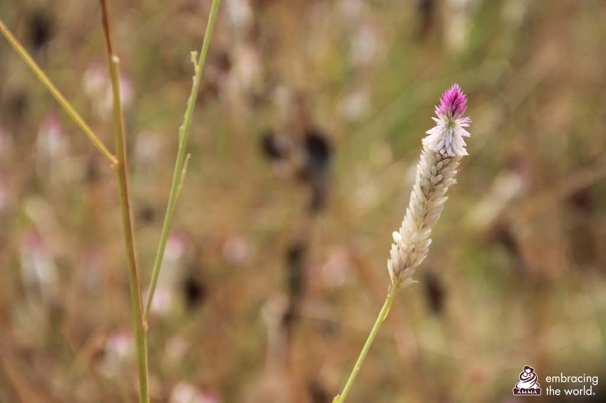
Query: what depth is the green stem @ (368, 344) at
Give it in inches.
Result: About 17.7 inches.
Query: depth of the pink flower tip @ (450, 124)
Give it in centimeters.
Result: Looks like 43.7 centimeters.
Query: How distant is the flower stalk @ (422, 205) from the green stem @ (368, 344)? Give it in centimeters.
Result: My estimate is 6.7 centimeters.
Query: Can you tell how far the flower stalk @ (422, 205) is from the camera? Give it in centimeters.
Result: Roughly 44.5 centimeters from the viewpoint.
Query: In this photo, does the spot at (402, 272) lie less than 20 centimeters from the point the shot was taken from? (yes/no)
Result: No
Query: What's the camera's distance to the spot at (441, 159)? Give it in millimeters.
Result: Estimated at 434 millimeters.
